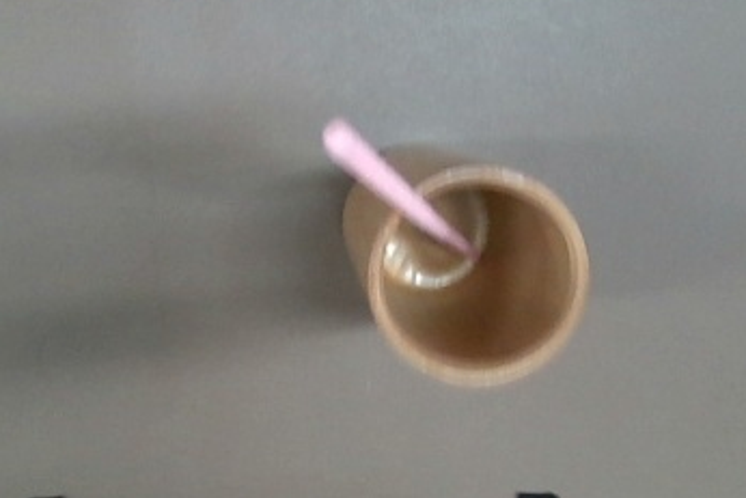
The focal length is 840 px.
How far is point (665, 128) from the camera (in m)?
0.43
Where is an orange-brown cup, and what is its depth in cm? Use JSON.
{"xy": [484, 322], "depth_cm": 37.6}
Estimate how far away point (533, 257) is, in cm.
34.7
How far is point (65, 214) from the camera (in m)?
0.41
